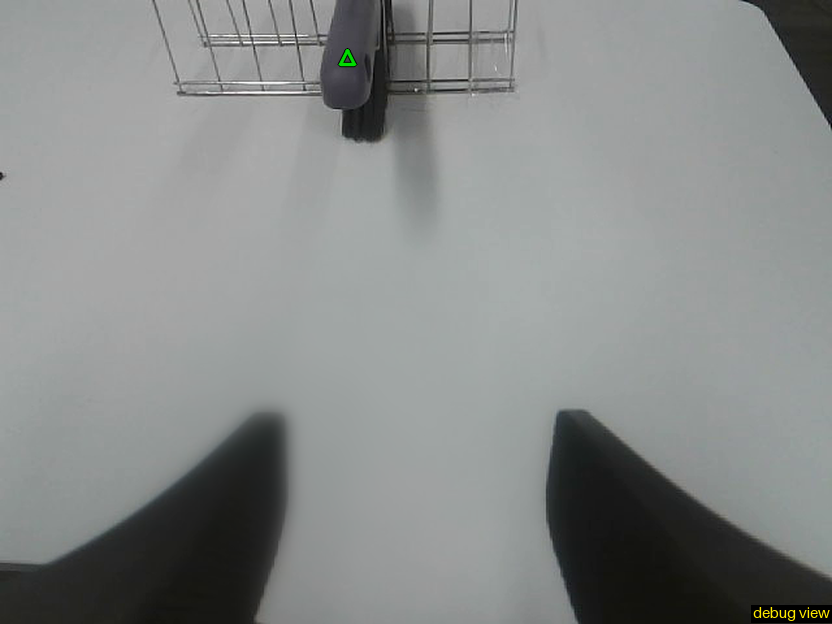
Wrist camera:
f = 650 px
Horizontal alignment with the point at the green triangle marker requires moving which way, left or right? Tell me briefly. Left, judging by the image.
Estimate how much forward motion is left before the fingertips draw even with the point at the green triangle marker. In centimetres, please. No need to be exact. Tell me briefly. Approximately 27 cm.
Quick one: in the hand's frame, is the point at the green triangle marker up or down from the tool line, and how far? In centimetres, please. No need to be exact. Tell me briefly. Just 6 cm up.
